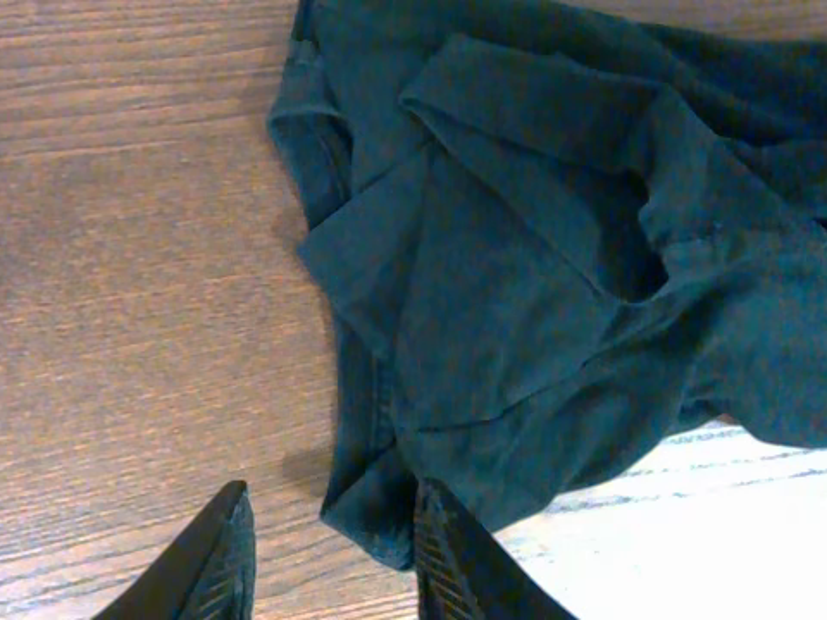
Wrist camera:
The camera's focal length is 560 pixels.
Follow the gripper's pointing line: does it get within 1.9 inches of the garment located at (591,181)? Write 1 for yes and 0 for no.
0
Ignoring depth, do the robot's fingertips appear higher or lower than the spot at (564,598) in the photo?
higher
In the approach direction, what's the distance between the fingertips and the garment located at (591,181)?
13.6 centimeters
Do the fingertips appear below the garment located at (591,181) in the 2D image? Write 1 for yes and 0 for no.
1
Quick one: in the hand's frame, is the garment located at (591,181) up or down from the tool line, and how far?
up: 2.5 centimeters
